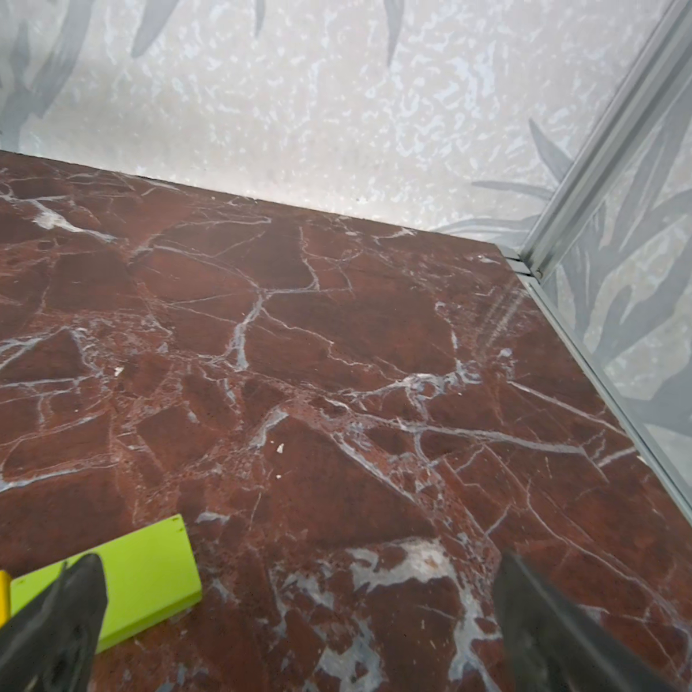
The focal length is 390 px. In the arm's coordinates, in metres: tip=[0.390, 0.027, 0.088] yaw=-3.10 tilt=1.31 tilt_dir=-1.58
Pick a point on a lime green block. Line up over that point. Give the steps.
Lime green block: pixel (154, 585)
Spot straight below the gripper: (261, 658)
Gap right in the picture ≈ -0.043 m
Gap up in the picture ≈ 0.017 m
Picture right, in the arm's axes = (cos(yaw), sin(yaw)) = (cos(-3.10), sin(-3.10)) = (-0.999, -0.042)
Picture up, in the arm's axes = (-sin(yaw), cos(yaw)) = (0.042, -0.999)
Move = gap right · picture right + gap up · picture up = -0.043 · (-0.999, -0.042) + 0.017 · (0.042, -0.999) = (0.044, -0.015) m
New position = tip + move = (0.390, 0.027) + (0.044, -0.015) = (0.434, 0.012) m
Distance to move = √(0.044² + (-0.015)²) = 0.046 m
Lined up before the move (within 0.02 m)? 0.046 ≥ 0.02, so no
